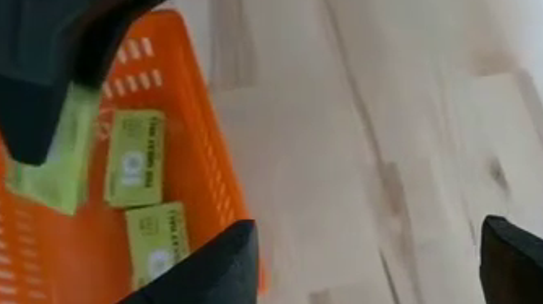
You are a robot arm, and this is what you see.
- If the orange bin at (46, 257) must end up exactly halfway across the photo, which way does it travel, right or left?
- Right.
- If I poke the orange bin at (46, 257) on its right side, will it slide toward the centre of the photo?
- No.
